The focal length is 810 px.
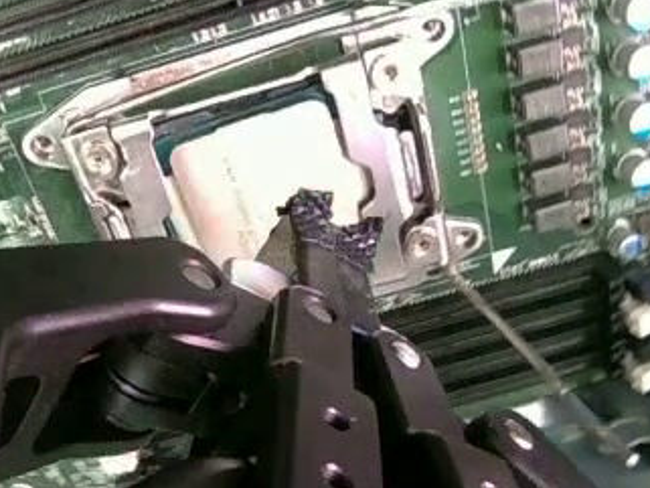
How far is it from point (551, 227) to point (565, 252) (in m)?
0.02

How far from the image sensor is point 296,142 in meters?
0.19

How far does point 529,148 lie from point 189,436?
11.8 centimetres

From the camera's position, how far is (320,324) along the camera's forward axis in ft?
0.38

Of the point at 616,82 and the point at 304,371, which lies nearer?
the point at 304,371

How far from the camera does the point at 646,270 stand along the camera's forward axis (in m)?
0.21

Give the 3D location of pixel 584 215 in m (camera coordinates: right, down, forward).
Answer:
(0.067, -0.007, 0.219)

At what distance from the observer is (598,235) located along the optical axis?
22.3 cm

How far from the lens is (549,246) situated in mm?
222

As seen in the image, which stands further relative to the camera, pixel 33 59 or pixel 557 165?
pixel 557 165

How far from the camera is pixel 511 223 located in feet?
0.71

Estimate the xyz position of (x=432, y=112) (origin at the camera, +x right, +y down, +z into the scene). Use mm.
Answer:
(25, -31, 199)

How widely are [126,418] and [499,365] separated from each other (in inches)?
5.95

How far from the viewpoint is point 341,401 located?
96 mm

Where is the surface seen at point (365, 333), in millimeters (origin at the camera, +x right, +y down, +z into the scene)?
(6, 14, 128)

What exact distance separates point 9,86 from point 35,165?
20 mm

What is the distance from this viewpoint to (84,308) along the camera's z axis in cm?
9.1

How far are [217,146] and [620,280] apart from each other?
110mm

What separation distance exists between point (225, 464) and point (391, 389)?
0.115 feet

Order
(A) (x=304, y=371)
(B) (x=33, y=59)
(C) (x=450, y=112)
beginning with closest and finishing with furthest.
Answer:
(A) (x=304, y=371)
(B) (x=33, y=59)
(C) (x=450, y=112)

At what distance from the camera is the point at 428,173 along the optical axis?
20.0 cm

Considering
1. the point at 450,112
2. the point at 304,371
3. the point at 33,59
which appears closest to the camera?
the point at 304,371
